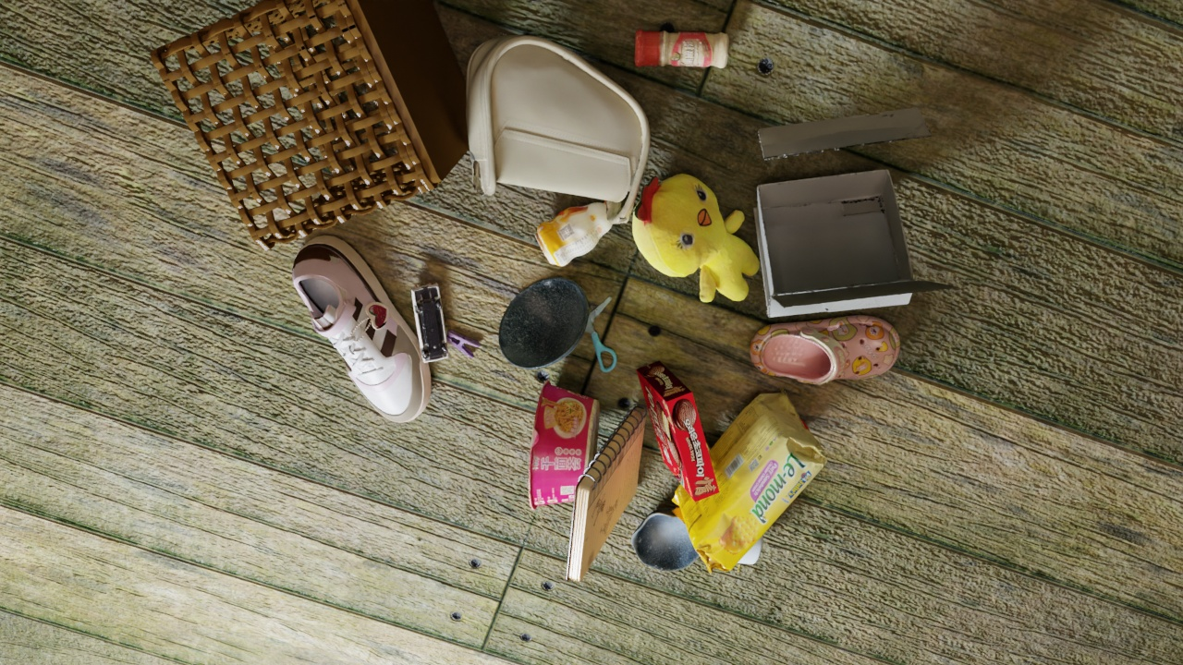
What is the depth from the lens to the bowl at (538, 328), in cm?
113.9
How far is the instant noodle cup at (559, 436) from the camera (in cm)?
116.5
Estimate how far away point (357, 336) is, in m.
1.100
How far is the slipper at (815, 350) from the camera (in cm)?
113.1
